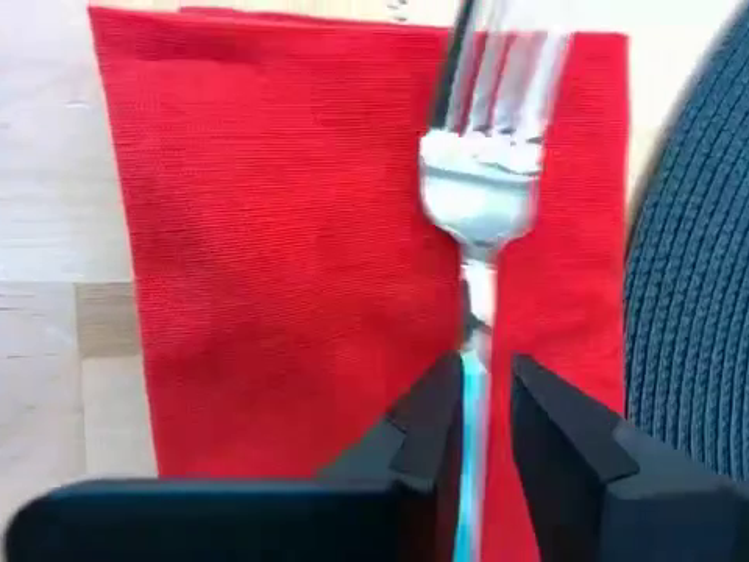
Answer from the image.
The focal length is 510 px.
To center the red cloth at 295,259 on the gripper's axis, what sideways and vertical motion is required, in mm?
Left by 42 millimetres, up by 23 millimetres.
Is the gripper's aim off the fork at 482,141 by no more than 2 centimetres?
Nope.
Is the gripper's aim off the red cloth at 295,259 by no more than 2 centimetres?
Nope.
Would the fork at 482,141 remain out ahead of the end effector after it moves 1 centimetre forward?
Yep.
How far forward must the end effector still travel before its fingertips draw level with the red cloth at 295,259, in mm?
About 9 millimetres.
